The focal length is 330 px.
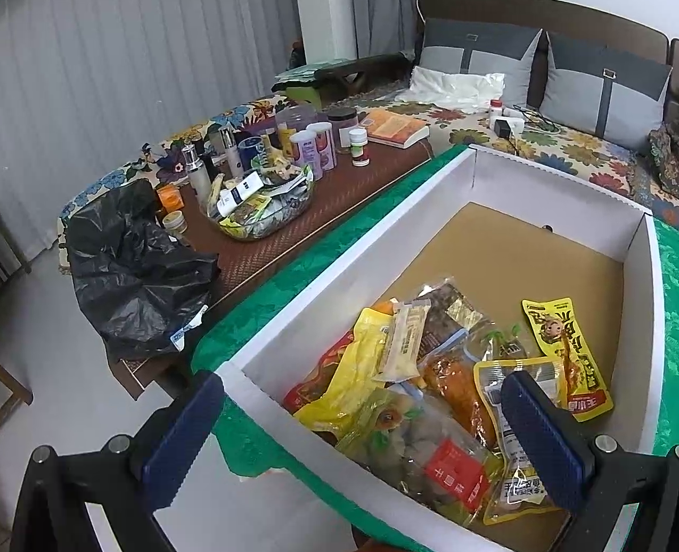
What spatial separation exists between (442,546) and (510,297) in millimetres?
315

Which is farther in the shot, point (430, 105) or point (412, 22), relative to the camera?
point (412, 22)

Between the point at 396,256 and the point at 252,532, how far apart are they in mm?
994

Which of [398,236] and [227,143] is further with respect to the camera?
[227,143]

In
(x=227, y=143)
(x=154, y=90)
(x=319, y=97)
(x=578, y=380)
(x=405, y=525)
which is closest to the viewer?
(x=405, y=525)

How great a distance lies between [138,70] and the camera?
1.92 m

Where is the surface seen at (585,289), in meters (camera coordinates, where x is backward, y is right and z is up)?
(-0.357, 0.334, -0.018)

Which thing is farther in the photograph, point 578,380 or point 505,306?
point 505,306

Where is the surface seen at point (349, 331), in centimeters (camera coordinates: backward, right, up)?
(-36.8, 1.1, -6.2)

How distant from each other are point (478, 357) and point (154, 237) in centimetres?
54.1

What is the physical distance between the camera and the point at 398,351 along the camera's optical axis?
30.2cm

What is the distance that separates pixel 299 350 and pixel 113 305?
12.88 inches

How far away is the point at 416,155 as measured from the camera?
0.89 metres

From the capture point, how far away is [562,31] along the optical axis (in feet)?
2.88

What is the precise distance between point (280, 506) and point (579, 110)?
182.4 cm

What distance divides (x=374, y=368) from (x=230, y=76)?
307.0 centimetres

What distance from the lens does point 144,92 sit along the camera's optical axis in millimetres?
2063

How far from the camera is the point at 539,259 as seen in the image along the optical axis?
41.1cm

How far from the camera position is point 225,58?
7.712 ft

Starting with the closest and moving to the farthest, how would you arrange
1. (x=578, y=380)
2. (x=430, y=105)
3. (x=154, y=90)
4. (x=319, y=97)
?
(x=578, y=380) → (x=430, y=105) → (x=319, y=97) → (x=154, y=90)

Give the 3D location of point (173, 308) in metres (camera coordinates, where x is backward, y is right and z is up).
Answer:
(-0.435, -0.243, -0.046)

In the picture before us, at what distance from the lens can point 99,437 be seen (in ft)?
3.53

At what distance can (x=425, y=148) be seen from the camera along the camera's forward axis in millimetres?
918
